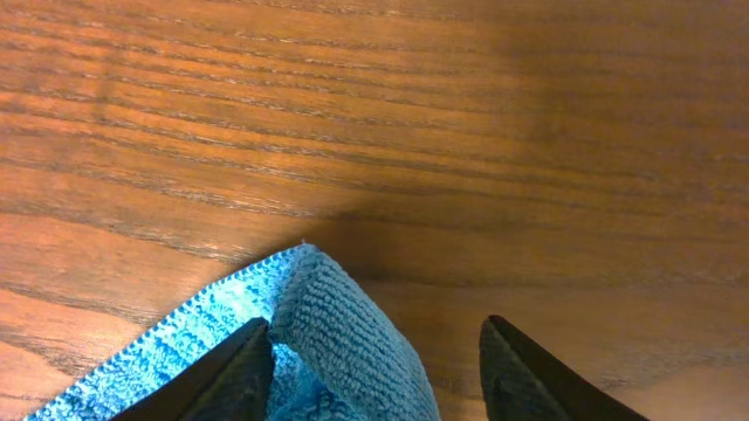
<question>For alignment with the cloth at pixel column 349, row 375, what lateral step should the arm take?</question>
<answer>left by 5 mm</answer>
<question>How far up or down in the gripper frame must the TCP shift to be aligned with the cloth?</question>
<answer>down by 1 mm</answer>
